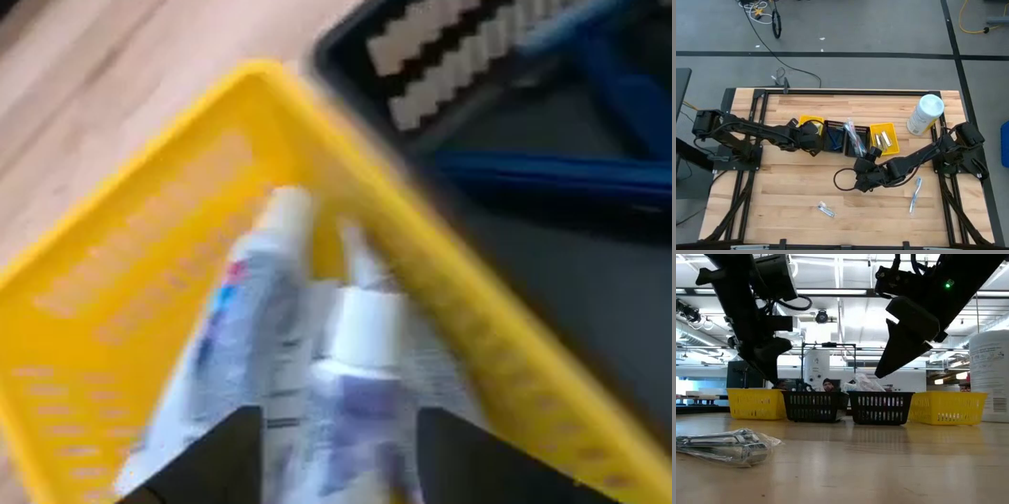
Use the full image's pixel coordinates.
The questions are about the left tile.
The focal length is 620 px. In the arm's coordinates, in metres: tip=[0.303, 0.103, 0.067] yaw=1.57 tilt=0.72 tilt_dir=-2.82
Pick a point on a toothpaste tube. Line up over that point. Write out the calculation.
Toothpaste tube: at (319, 461)
Going straight down, the gripper lands at: (376, 466)
Offset right in the picture ≈ -0.013 m
Offset up in the picture ≈ 0.002 m
Picture right, in the arm's axes = (cos(yaw), sin(yaw)) = (cos(1.57), sin(1.57)) = (0.001, 1.000)
Picture up, in the arm's axes = (-sin(yaw), cos(yaw)) = (-1.000, 0.001)
Move = offset right · picture right + offset up · picture up = -0.013 · (0.001, 1.000) + 0.002 · (-1.000, 0.001) = (-0.002, -0.013) m
Target = tip + move = (0.303, 0.103) + (-0.002, -0.013) = (0.301, 0.090) m
Length of the move = √((-0.002)² + (-0.013)²) = 0.013 m
Lined up before the move (within 0.02 m)? 0.013 < 0.02, so yes
